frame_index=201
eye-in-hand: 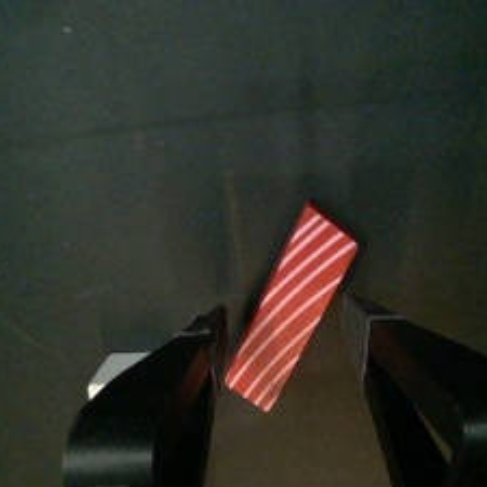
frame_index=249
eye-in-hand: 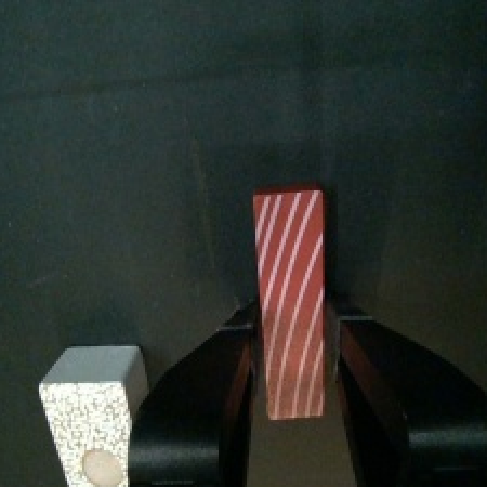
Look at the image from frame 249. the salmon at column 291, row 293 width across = 0.9 in
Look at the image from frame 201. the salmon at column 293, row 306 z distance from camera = 5.4 in
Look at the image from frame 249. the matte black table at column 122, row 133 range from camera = 4.8 in
